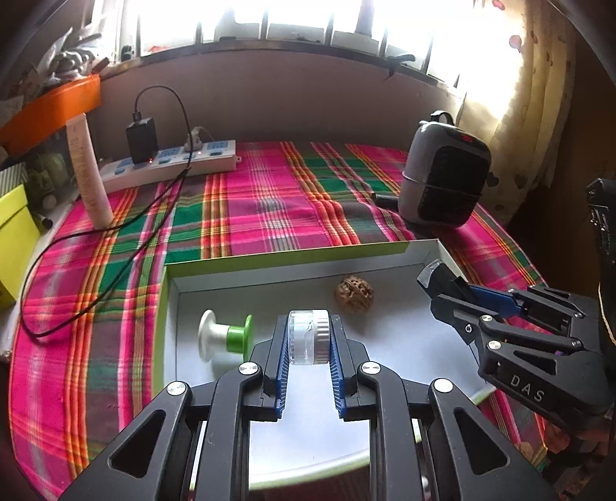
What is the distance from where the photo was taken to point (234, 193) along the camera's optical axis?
280 mm

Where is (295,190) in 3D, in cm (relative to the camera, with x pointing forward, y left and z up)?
(30.3, 1.6, 9.4)

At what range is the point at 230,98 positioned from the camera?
0.389 meters

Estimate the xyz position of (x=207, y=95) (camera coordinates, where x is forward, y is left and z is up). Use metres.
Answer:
(0.369, 0.207, 0.343)

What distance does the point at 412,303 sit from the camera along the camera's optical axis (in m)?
0.196

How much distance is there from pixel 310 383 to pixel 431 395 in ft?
0.314

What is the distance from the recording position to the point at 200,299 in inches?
6.83

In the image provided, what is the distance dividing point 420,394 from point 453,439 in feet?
0.084

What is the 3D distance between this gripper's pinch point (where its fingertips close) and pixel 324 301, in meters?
0.059

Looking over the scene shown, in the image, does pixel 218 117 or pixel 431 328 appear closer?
pixel 431 328

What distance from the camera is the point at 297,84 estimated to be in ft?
1.319

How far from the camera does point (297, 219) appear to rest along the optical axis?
0.257m

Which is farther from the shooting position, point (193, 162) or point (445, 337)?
point (193, 162)

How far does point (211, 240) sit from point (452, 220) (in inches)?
11.36

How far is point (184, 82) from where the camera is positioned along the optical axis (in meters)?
0.332

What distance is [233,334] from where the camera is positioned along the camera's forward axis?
0.134 metres

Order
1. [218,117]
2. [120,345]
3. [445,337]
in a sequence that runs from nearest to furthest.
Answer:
[120,345] < [445,337] < [218,117]

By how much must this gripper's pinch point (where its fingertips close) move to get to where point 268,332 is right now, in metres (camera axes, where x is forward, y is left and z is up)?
(0.034, 0.028, -0.016)

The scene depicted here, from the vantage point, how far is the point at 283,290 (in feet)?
0.625

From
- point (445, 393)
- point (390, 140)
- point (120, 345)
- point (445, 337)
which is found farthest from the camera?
point (390, 140)

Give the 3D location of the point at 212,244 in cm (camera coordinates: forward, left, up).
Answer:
(21.5, 9.1, 1.6)

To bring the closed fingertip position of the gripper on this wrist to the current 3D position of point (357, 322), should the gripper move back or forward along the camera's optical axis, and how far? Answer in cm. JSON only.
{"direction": "forward", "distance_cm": 4.8}

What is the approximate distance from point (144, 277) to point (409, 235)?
11.31 inches

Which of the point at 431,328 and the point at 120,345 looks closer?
the point at 120,345

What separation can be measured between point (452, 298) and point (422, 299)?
0.064 meters

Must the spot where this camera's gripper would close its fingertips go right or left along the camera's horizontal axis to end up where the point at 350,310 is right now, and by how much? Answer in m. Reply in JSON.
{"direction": "right", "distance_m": 0.032}

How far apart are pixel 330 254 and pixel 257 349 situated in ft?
0.357
